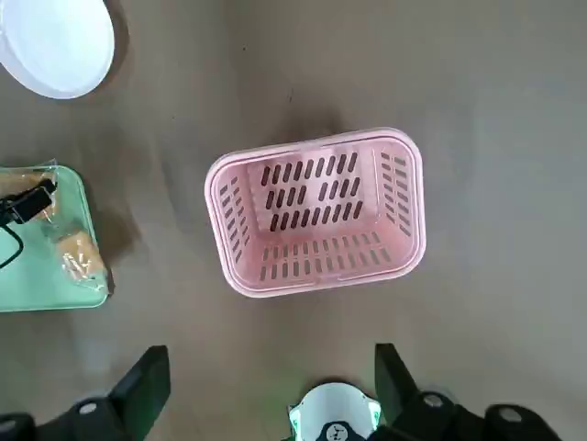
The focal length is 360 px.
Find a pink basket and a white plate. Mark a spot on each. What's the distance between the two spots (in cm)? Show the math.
Pink basket: at (321, 213), depth ≈ 61.3 cm
White plate: at (56, 41), depth ≈ 53.5 cm
Gap across the image ≈ 48.3 cm
Depth gap = 61.3 - 53.5 = 7.8 cm
Total distance = √(gap across the image² + depth gap²) = √(48.3² + 7.8²) = 48.9 cm
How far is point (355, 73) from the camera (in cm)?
54.6
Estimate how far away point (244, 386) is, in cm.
72.6
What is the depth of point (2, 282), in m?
0.657
